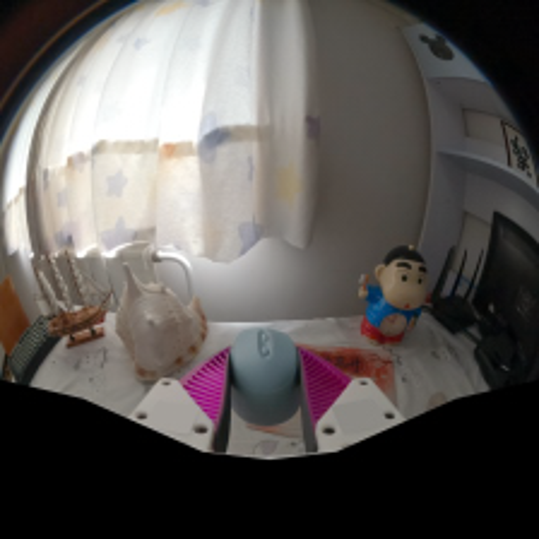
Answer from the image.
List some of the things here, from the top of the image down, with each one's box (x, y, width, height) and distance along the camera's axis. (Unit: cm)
- cartoon boy figurine: [359, 245, 69, 99], 36.5 cm
- large conch seashell: [116, 265, 91, 115], 28.8 cm

